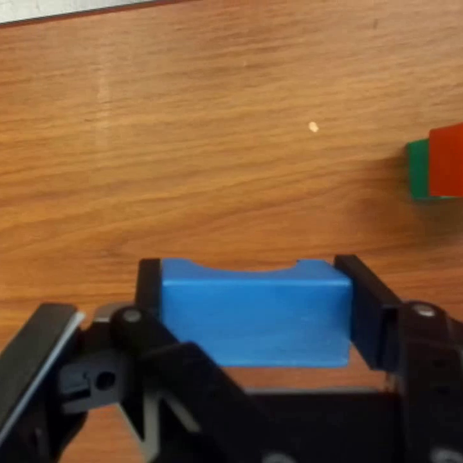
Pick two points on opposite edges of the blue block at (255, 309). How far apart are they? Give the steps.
Physical size ≈ 2.9 cm
Edges: (255, 366), (256, 272)
Size in the image = sqrt((256 - 255)^2 + (366 - 272)^2) = 94 px
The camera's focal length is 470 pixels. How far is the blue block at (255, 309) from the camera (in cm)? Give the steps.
Depth = focal length * physical size / size in the image = 470 * 2.9 / 94 = 14.5 cm
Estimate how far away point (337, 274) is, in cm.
15.1
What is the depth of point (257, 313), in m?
0.144
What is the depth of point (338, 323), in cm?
14.3
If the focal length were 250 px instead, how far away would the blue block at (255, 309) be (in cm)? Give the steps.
Depth = focal length * physical size / size in the image = 250 * 2.9 / 94 = 7.7 cm
